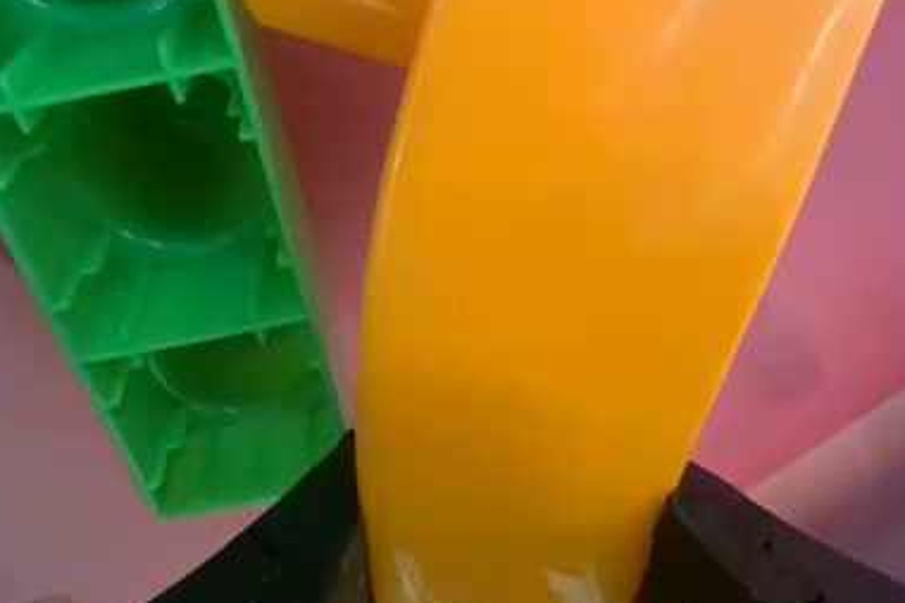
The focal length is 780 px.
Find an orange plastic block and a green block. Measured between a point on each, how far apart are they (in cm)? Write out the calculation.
Orange plastic block: at (641, 44), depth ≈ 6.4 cm
Green block: at (65, 22), depth ≈ 8.4 cm
Difference in the image plane ≈ 5.8 cm
Depth difference = 8.4 - 6.4 = 2.0 cm
Straight-line distance = √(difference in the image plane² + depth difference²) = √(5.8² + 2.0²) = 6.1 cm
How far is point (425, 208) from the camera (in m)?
0.070
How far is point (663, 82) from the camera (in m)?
0.065
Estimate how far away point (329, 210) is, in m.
0.135
